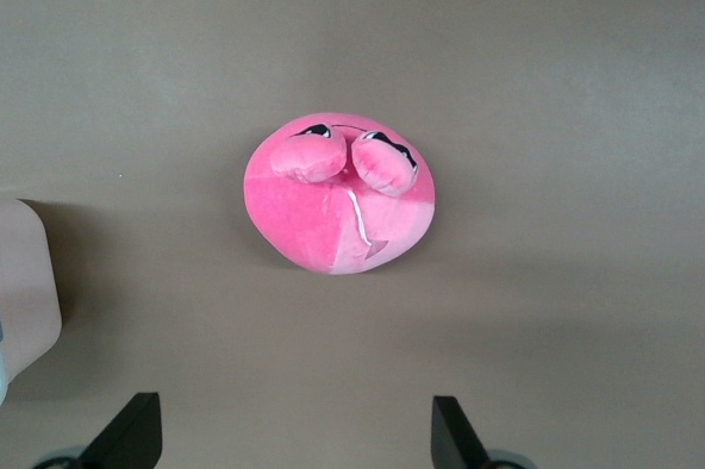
| end effector centering move for the plush (m; use signs: + is right and up) | [0.021, 0.074] |
| the plush depth along approach from fingertips (m) | 0.227 |
